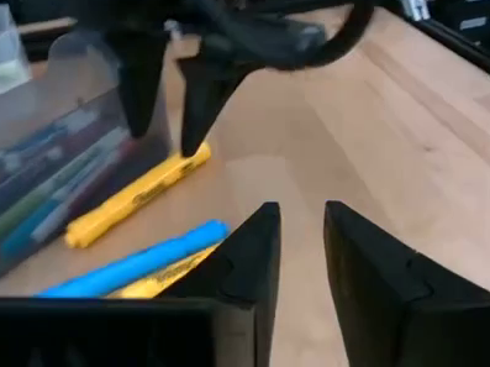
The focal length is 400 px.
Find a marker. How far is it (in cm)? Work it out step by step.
Location: (94, 224)
Edges: (66, 243), (209, 147)
Size in the image = √((209 − 66)² + (243 − 147)²) = 172 px
Real size ≈ 12.2 cm
Depth = focal length × real size ÷ size in the image = 400 × 12.2 ÷ 172 = 28.4 cm
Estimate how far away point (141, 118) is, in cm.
26.8
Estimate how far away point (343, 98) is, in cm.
38.8
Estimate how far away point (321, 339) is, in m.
0.203
